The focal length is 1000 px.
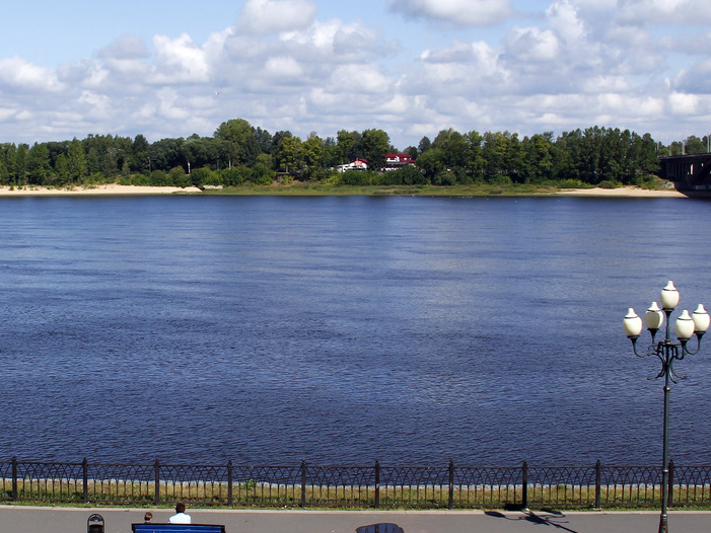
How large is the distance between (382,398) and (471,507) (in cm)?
1946

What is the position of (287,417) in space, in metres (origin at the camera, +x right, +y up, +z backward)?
(-2.78, -6.15, -40.44)

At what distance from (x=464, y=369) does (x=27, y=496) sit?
1174 inches

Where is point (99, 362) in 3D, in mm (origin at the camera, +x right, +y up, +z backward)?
(-13207, -4996, -50506)

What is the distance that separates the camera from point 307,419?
40391mm

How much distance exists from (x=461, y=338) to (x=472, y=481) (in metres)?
28.5

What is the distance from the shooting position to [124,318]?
6442 centimetres

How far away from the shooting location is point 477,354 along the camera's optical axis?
55.5m

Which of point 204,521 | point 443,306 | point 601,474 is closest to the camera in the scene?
point 204,521

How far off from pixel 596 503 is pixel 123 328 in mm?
40432

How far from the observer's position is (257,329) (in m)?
61.5

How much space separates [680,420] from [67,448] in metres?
25.0

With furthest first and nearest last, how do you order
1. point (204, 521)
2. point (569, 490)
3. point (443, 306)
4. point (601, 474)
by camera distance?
point (443, 306) → point (601, 474) → point (569, 490) → point (204, 521)

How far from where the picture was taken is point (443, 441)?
38.1 metres

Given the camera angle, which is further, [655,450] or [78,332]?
[78,332]

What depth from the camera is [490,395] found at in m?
45.9

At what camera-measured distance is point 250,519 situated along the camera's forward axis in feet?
74.7

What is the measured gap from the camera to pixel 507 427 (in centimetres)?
4062

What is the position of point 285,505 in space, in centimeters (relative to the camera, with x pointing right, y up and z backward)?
(-176, -594, -2483)

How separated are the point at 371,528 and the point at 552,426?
20.4 m

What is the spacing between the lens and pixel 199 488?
26.9 m

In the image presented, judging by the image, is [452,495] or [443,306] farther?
[443,306]
